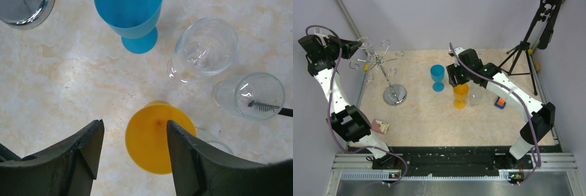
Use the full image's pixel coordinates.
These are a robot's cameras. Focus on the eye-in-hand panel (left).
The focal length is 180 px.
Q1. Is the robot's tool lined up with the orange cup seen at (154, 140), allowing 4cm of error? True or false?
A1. false

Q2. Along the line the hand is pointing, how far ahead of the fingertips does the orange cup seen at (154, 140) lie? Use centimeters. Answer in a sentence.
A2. Measured along the approach axis, the fingertips are short of the orange cup seen at (154, 140) by 1.7cm.

